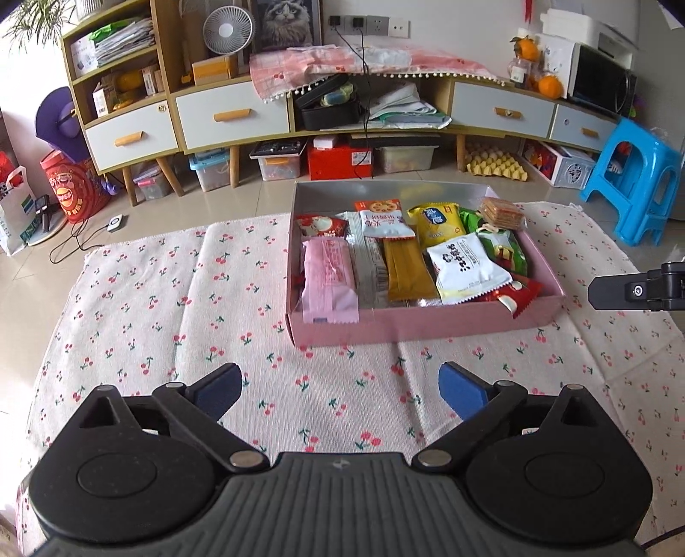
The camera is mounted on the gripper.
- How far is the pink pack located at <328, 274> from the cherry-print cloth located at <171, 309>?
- Best guess: 17.1cm.
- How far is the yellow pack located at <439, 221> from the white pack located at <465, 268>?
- Best guess: 10.1cm.
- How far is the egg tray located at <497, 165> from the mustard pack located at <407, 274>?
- Best guess: 116.2cm.
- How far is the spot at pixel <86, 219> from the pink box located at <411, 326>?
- Best guess: 143.4cm.
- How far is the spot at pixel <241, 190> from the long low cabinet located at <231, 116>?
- Best guess: 28.7cm.
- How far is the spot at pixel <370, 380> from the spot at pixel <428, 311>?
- Best guess: 6.8cm.
